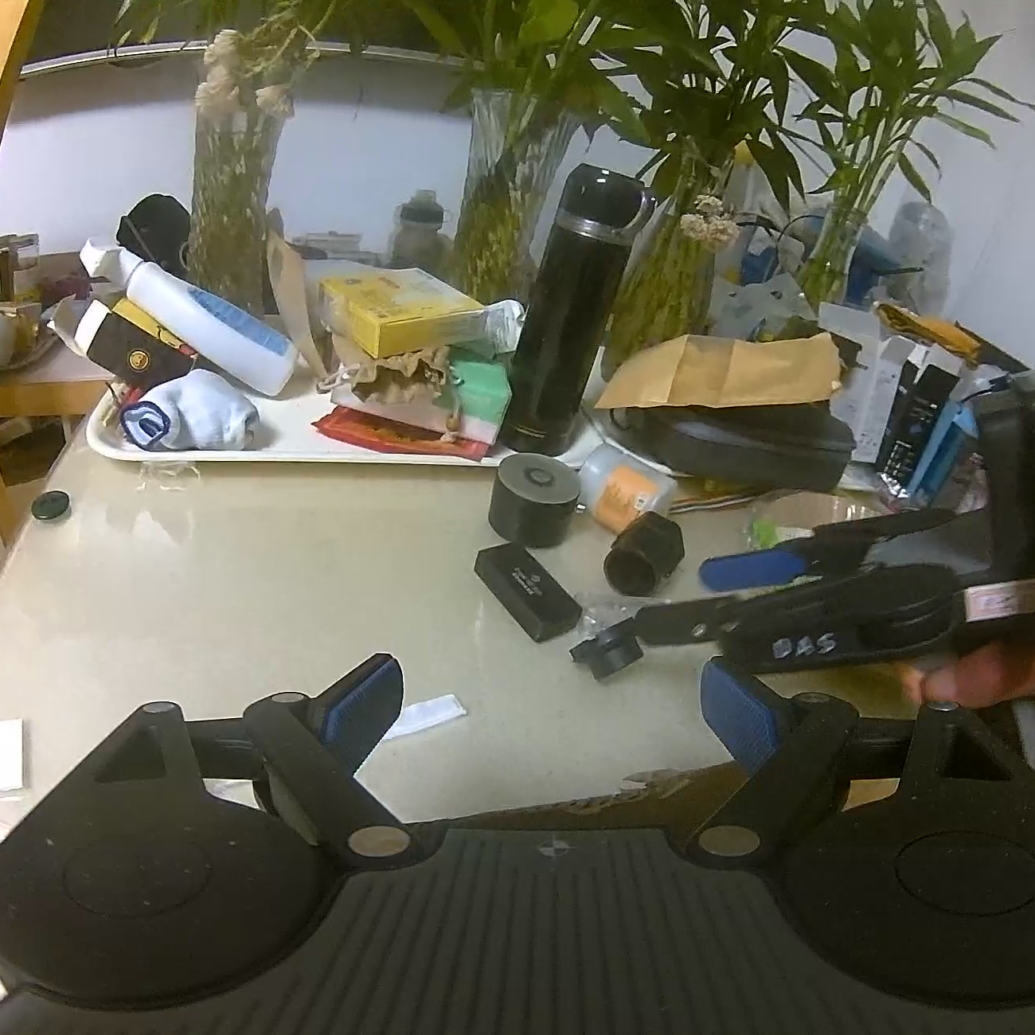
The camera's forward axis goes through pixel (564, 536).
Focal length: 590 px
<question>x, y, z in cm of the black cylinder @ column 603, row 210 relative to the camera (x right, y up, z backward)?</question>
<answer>3.6, 22.9, -37.9</answer>
